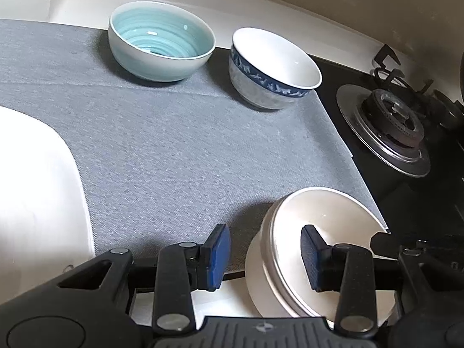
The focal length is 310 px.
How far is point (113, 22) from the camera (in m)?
0.276
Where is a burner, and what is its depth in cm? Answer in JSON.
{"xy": [389, 123], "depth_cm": 44.8}
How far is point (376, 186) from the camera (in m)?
0.383
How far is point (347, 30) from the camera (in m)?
0.637
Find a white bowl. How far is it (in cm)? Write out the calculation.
Pixel: (270, 81)
Edges: (230, 52), (308, 91)
Size in pixels = sqrt((308 - 230)^2 + (91 - 52)^2) = 87 px
Physical size ≈ 9.6 cm
Depth = focal length * physical size / size in pixels = 310 * 9.6 / 87 = 34.2 cm
